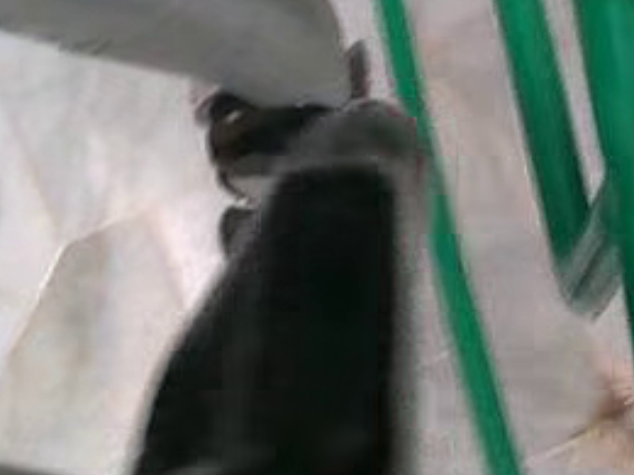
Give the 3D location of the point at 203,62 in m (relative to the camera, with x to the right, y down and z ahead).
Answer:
(-0.045, -0.071, 0.406)

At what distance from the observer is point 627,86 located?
7.2cm

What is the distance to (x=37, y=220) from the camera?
2.998ft

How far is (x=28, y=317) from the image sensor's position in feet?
2.923

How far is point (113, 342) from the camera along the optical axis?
86.8 cm

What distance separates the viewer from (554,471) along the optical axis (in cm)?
81.9

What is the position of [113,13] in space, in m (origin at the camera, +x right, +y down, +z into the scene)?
(-0.069, -0.078, 0.351)

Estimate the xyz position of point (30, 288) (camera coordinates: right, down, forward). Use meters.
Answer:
(-0.243, 0.042, 0.898)

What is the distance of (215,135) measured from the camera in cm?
52.7

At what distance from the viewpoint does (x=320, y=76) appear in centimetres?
47.3

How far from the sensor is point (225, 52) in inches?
15.96

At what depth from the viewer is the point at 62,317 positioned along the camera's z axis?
884 millimetres

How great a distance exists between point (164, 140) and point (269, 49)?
0.502 metres
